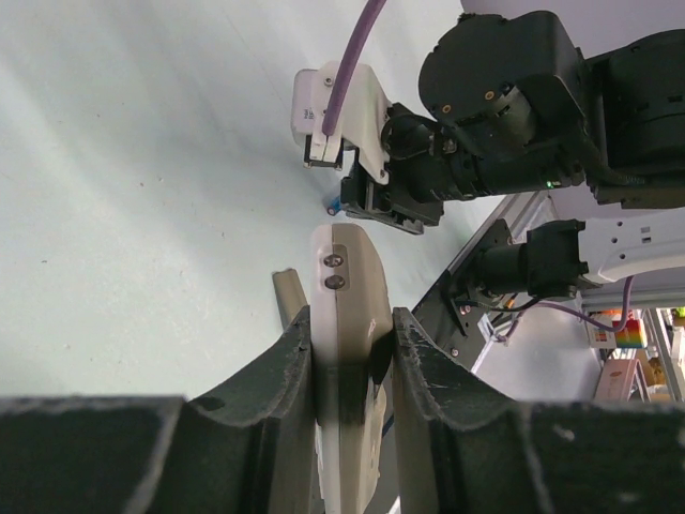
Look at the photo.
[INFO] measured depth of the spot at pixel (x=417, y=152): 12.3 inches
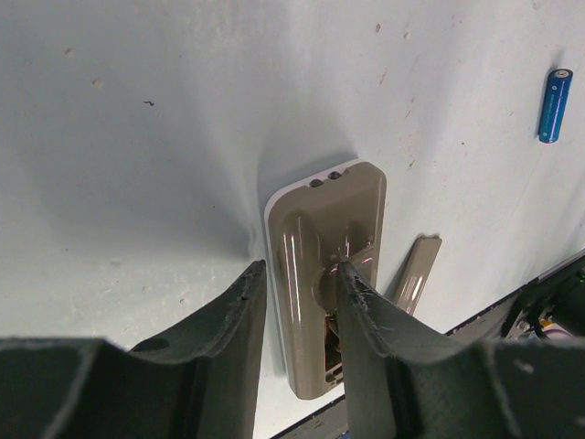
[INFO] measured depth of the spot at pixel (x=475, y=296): 12.5 inches
